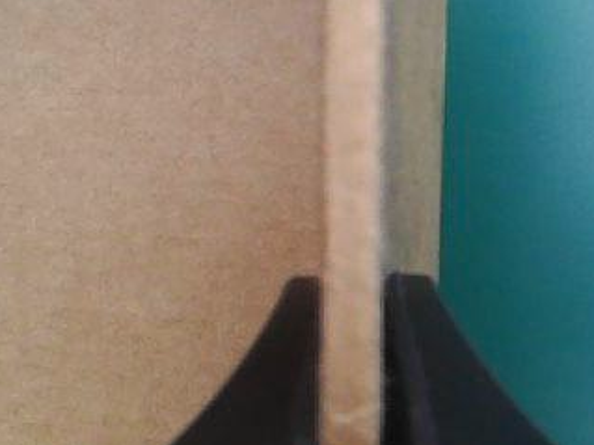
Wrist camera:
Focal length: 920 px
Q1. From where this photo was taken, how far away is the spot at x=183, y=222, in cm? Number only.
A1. 18.9

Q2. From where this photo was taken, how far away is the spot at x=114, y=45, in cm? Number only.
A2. 18.5

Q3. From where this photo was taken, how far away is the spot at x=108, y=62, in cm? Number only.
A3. 18.7

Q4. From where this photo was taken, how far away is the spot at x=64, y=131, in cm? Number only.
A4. 19.1

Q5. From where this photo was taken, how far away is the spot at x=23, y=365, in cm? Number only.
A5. 19.9

